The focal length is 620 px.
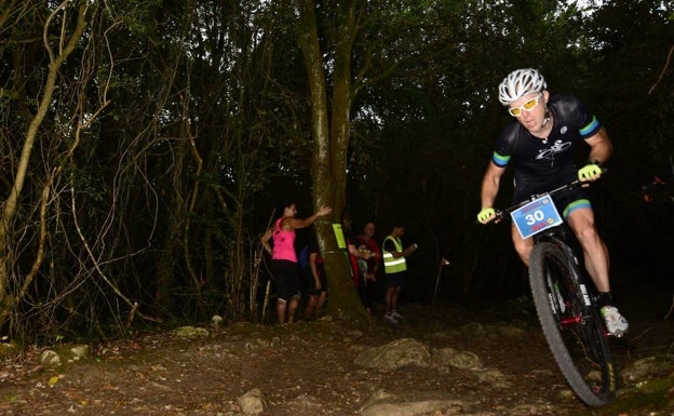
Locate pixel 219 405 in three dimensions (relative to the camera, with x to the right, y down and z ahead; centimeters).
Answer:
(-93, 158, 493)

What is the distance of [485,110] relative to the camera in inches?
508

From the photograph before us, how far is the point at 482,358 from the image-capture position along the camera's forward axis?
672cm

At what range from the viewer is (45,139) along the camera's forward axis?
6.95m

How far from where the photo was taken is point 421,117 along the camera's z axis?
19891 millimetres

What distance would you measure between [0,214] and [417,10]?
23.3ft

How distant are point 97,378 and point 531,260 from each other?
3890mm

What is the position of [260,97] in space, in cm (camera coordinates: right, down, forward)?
(-121, -175, 984)

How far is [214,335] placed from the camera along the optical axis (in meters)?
7.61

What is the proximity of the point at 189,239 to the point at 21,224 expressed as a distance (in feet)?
13.0

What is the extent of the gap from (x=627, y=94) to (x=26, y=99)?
33.5 feet

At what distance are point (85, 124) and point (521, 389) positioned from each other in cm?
481

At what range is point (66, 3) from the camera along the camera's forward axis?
577 cm

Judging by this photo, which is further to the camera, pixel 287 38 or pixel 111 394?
pixel 287 38

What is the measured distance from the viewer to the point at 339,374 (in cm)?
611

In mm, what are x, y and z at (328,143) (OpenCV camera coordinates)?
(-119, -951, 9070)

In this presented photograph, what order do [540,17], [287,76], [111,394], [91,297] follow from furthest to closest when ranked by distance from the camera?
[540,17], [287,76], [91,297], [111,394]

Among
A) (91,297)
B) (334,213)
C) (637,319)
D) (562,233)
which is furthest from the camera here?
(637,319)

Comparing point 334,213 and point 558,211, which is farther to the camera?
point 334,213

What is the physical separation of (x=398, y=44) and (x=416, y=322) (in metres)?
5.44

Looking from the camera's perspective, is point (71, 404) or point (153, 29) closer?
point (71, 404)

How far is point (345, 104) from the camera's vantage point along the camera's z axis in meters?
9.14

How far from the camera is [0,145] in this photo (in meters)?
6.36
